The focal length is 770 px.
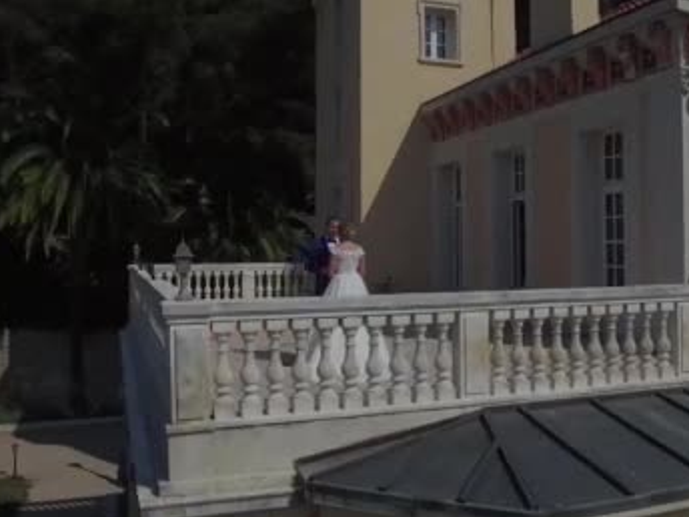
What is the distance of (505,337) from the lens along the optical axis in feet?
18.1

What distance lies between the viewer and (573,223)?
10500 mm

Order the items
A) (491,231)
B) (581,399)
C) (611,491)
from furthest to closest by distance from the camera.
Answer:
(491,231) → (581,399) → (611,491)

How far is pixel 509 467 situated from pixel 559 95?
7512 mm

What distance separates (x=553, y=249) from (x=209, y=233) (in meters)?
15.8

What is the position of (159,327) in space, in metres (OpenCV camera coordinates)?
(-1.37, 0.51, 5.83)

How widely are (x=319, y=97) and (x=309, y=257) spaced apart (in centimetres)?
826

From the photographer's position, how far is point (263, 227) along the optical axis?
979 inches

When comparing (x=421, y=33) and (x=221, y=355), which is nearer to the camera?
(x=221, y=355)

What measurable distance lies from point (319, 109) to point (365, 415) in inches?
543

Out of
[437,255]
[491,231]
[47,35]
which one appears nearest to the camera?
[491,231]

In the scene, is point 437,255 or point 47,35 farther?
point 47,35

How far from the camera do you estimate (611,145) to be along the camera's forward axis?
10.3 m

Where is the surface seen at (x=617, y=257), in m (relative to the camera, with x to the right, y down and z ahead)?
(3.75, -0.01, 10.31)

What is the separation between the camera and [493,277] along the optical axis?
12.9 meters

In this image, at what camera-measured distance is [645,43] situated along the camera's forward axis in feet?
28.7

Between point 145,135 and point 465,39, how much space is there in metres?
13.0

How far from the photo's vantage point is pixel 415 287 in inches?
613

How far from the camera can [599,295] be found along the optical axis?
17.7 feet

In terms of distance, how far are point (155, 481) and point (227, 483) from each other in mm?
476

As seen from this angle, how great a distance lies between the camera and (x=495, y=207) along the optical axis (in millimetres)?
12806

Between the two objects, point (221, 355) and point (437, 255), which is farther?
point (437, 255)

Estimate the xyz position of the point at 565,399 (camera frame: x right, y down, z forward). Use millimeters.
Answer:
(1540, 982, 5261)
